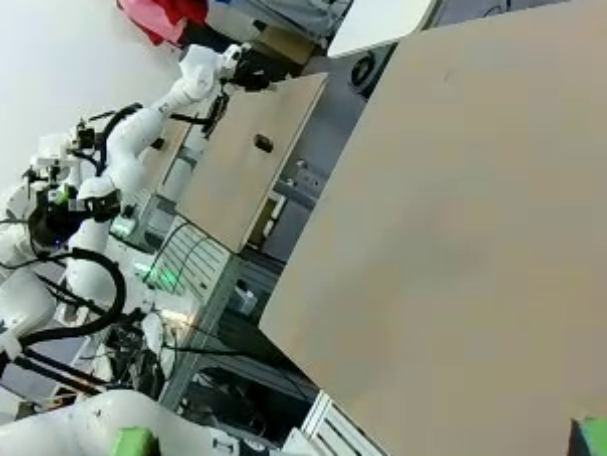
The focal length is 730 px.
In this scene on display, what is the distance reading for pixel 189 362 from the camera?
6.764 feet

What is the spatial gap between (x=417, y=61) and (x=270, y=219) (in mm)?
954

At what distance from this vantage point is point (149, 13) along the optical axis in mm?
4672

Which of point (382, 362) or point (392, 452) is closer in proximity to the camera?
point (392, 452)

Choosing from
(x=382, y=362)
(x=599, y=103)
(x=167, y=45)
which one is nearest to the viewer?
(x=599, y=103)

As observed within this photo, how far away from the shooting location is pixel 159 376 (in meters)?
2.098

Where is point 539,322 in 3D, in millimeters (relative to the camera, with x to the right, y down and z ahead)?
(222, 89, 661)

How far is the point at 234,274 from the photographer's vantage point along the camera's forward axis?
2075 mm

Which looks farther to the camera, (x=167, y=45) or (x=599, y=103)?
(x=167, y=45)

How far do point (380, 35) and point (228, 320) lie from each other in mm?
1074

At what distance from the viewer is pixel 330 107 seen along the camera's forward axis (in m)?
2.139

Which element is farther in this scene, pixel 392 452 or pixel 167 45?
pixel 167 45

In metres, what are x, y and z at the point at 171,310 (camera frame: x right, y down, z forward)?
(-0.414, 0.257, 2.266)

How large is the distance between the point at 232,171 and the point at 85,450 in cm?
150.9

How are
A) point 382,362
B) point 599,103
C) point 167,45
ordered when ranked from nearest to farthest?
point 599,103 → point 382,362 → point 167,45

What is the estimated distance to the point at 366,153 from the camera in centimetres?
119.7

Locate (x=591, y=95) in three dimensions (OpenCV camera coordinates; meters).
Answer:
(0.309, -0.144, 0.738)

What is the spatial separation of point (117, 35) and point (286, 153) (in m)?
3.170

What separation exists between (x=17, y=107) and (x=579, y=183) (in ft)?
14.652

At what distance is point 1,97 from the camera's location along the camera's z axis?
176.40 inches

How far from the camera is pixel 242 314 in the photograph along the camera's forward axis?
93.96 inches

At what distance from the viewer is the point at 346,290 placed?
103.9cm

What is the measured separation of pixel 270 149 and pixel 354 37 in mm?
411
